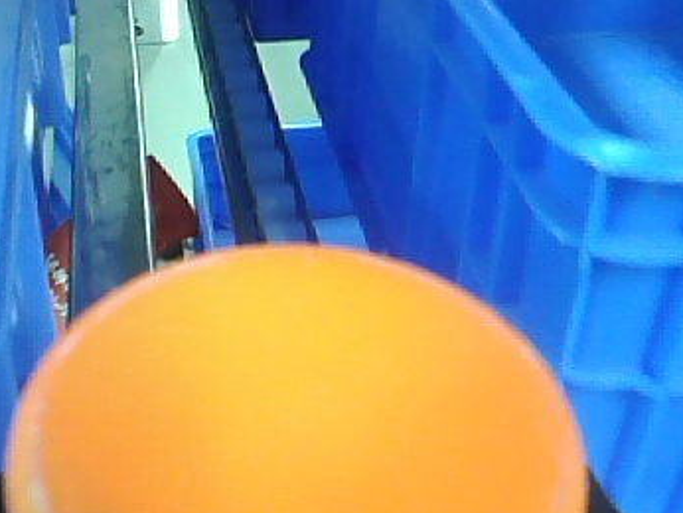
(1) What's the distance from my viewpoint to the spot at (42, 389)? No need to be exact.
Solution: 8 centimetres
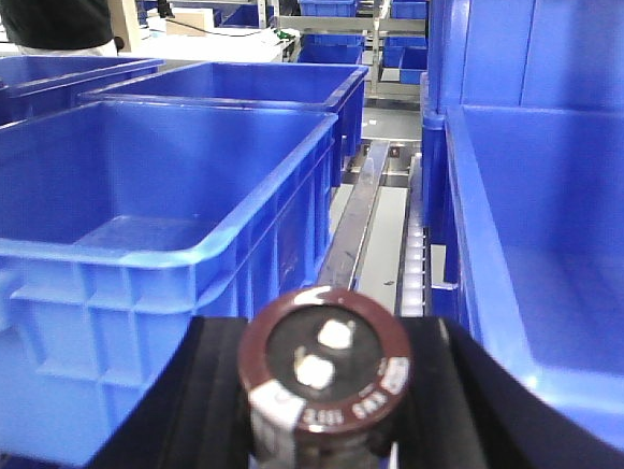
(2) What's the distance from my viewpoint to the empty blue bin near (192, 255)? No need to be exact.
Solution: 27 centimetres
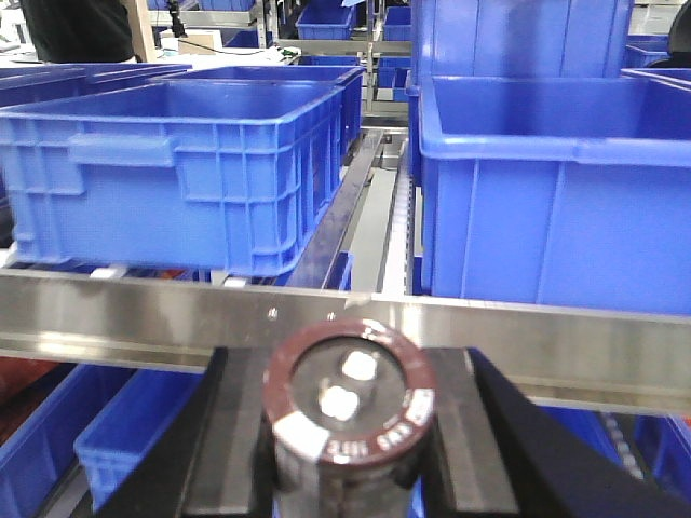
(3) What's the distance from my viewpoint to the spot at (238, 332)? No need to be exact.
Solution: 52 centimetres
